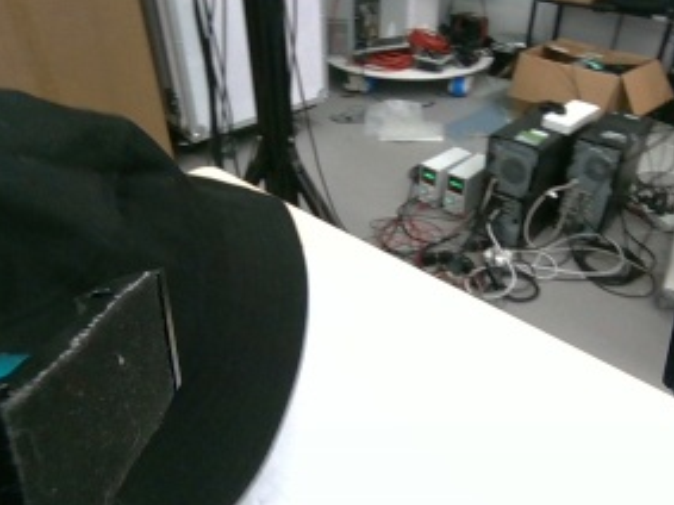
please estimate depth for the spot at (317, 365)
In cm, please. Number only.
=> 43.5
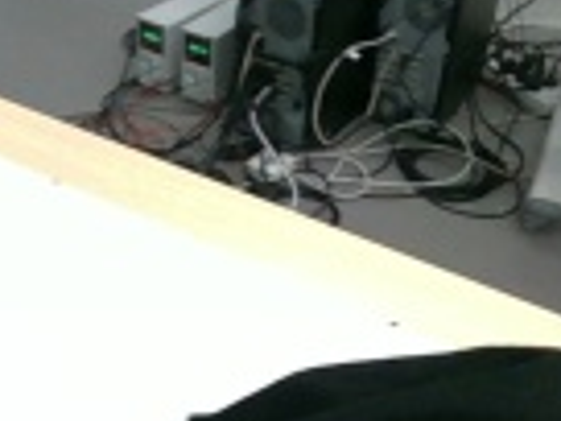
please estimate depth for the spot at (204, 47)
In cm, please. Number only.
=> 181.1
